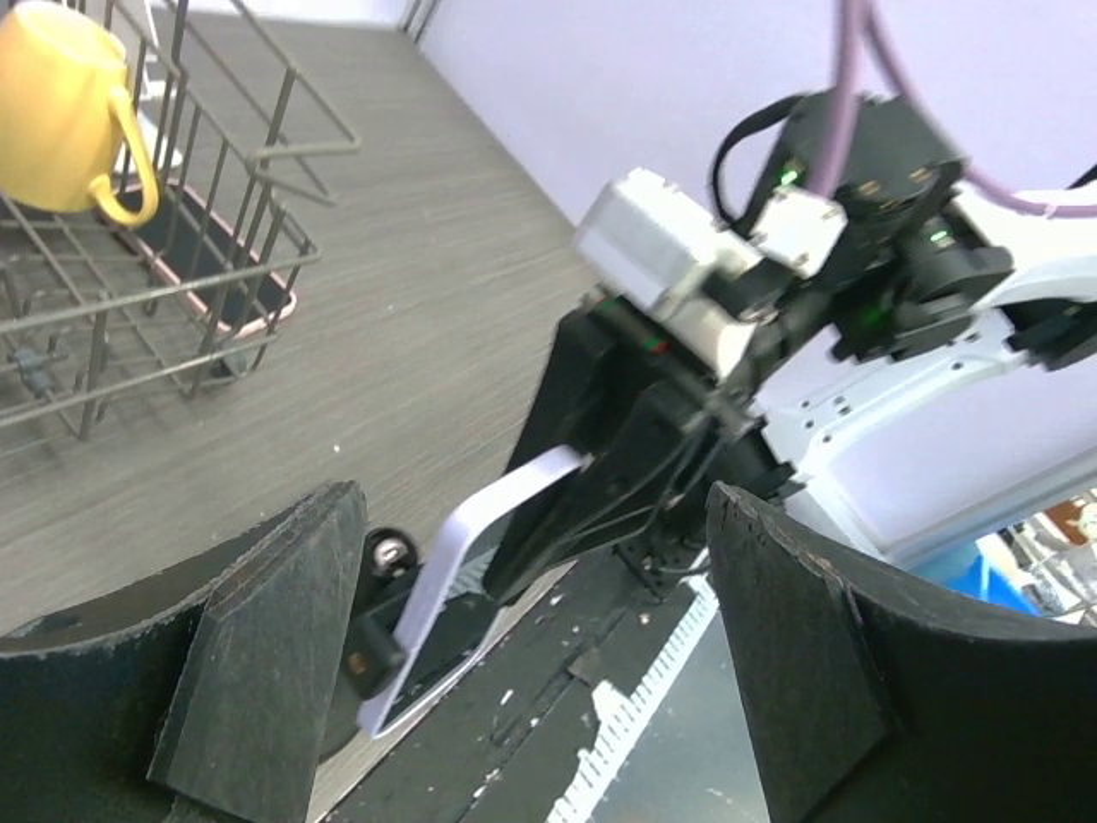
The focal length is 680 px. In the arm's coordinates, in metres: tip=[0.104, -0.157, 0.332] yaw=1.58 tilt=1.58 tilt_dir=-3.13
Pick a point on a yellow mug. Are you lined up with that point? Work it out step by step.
Yellow mug: pixel (65, 103)
Spot straight below the gripper: (216, 783)
Gap right in the picture ≈ -0.205 m
Gap up in the picture ≈ 0.312 m
Picture right, in the arm's axes = (cos(yaw), sin(yaw)) = (cos(1.58), sin(1.58)) = (-0.009, 1.000)
Picture up, in the arm's axes = (-sin(yaw), cos(yaw)) = (-1.000, -0.009)
Move = gap right · picture right + gap up · picture up = -0.205 · (-0.009, 1.000) + 0.312 · (-1.000, -0.009) = (-0.310, -0.208) m
Goal = tip + move = (0.104, -0.157) + (-0.310, -0.208) = (-0.206, -0.365) m
Distance to move = √((-0.310)² + (-0.208)²) = 0.373 m
Lined up (within 0.02 m)? 0.373 ≥ 0.02, so no
